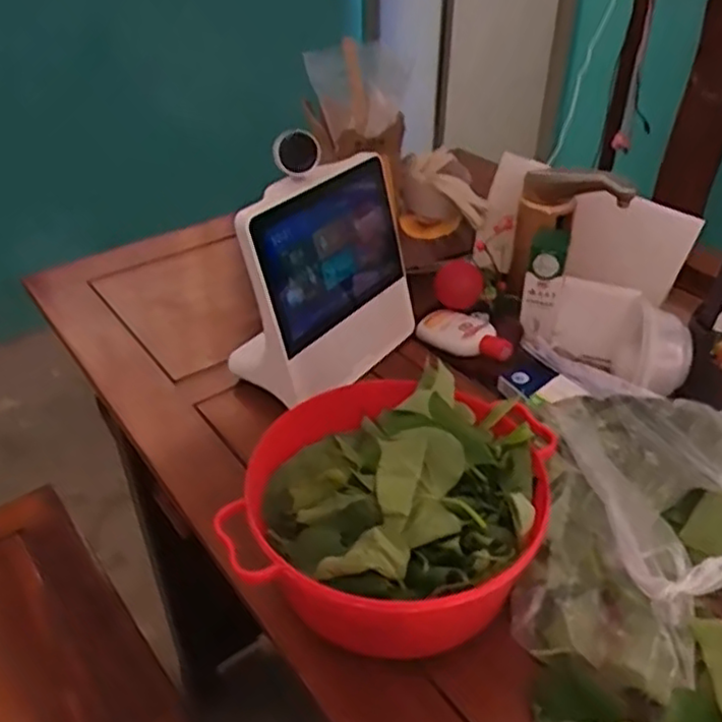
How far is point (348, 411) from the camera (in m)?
0.464
